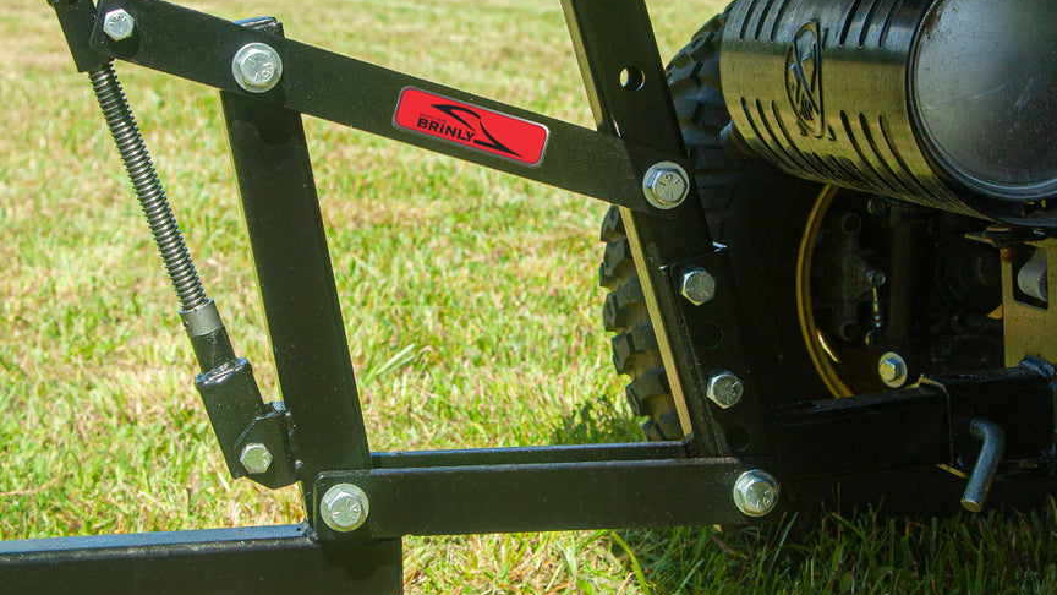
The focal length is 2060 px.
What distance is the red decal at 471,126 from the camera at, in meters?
It's roughly 1.36m from the lens.

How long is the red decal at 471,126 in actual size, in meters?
Best guess, 0.10m.

